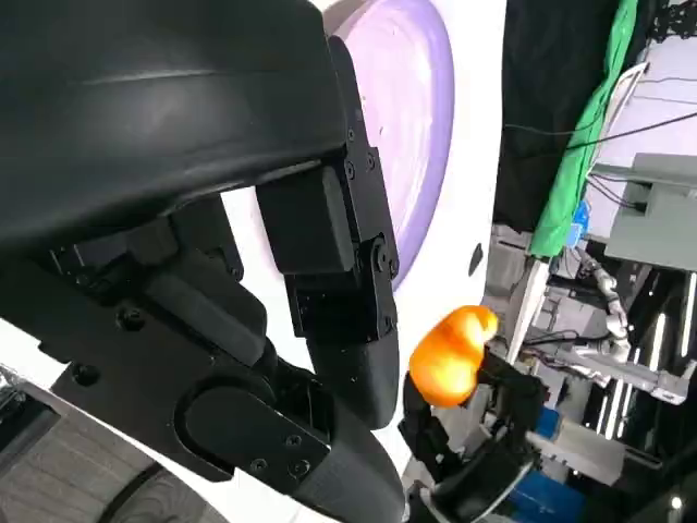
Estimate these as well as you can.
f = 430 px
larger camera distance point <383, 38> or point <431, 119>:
Point <431, 119>
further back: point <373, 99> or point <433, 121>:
Point <433, 121>
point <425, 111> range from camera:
342 millimetres
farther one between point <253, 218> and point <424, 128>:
Point <424, 128>
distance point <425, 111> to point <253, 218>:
189 millimetres
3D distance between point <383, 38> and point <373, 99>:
36 millimetres
